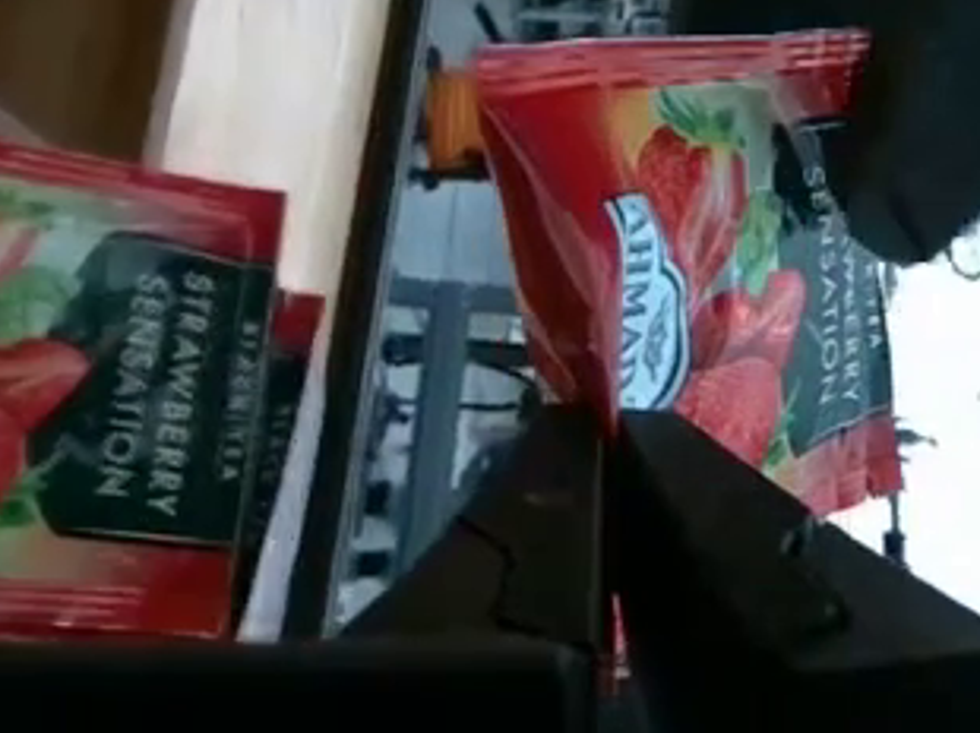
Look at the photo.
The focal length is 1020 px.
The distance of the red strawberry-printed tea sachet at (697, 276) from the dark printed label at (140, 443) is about 3.3 inches.
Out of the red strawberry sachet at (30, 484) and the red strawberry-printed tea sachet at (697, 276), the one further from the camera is the red strawberry sachet.
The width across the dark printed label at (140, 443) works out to 1.0 inches.
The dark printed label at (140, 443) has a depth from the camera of 5.8 inches.
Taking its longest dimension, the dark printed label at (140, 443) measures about 1.7 inches.
